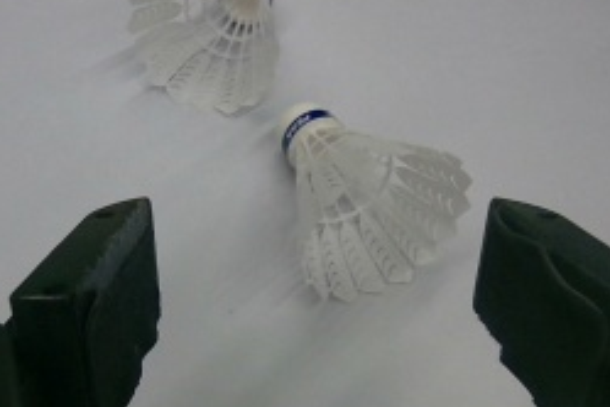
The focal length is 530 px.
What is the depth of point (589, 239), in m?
0.089
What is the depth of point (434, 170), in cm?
18.6
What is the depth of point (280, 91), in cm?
25.1
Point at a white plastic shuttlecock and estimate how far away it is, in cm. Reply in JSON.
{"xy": [199, 18], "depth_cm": 24.0}
